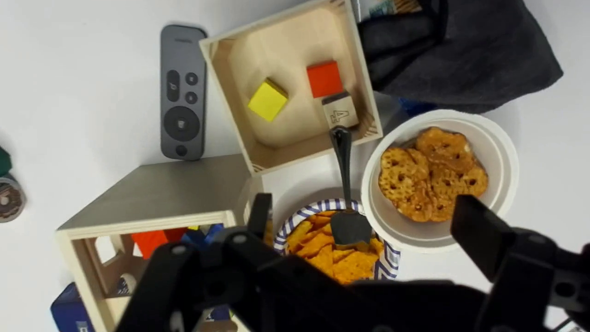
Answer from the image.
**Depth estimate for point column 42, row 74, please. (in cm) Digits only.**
35.7

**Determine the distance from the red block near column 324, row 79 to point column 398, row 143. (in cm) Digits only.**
10.9

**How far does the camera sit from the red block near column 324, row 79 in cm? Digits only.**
32.6

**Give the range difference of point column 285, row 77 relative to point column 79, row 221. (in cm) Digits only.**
7.4

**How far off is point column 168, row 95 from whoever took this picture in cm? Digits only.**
35.6

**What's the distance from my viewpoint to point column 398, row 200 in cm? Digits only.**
37.3

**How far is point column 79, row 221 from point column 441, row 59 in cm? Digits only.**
33.9

